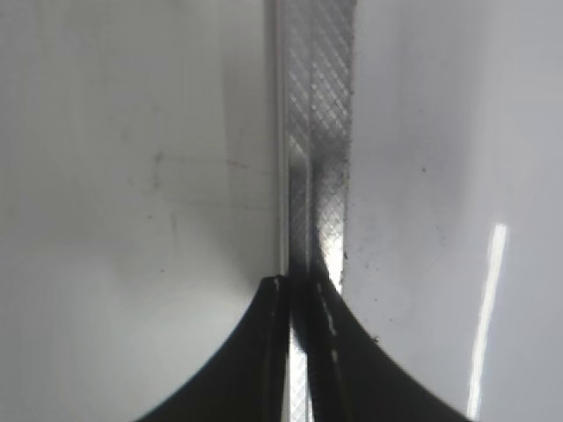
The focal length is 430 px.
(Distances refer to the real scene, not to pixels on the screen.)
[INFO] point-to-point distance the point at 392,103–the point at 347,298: 6 centimetres
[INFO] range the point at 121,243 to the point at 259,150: 4 centimetres
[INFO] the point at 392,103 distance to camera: 11 centimetres
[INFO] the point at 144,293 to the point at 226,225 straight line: 3 centimetres
